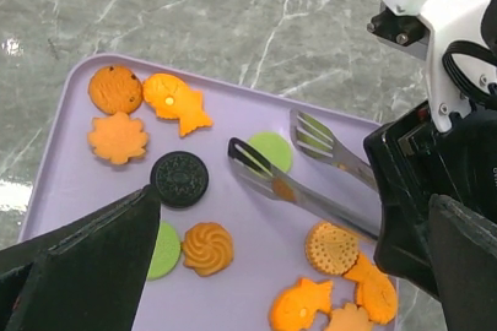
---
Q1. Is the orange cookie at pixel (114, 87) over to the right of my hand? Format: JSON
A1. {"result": false}

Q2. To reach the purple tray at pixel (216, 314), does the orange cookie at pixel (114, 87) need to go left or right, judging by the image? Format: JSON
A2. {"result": "right"}

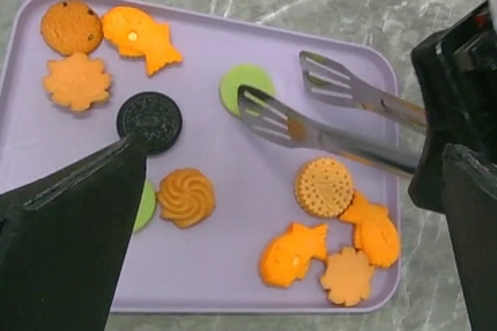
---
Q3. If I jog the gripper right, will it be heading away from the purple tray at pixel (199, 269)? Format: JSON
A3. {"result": true}

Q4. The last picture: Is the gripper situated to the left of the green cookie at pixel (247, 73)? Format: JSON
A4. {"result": false}

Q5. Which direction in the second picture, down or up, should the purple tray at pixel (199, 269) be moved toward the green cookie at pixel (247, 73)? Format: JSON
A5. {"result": "up"}

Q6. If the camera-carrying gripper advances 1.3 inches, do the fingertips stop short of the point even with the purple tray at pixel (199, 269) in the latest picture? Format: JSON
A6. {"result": true}

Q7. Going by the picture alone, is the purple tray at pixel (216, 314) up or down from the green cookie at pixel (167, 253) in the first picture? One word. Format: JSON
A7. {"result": "down"}

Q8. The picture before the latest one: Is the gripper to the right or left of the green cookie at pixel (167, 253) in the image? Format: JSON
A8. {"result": "right"}

